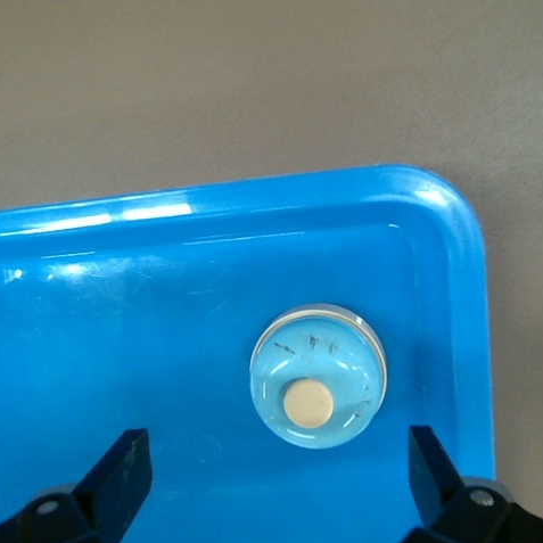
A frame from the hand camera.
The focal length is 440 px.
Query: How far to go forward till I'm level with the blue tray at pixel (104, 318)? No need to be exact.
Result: about 7 cm
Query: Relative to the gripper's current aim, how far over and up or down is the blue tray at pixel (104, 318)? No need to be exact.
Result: 9 cm to the left and 3 cm up
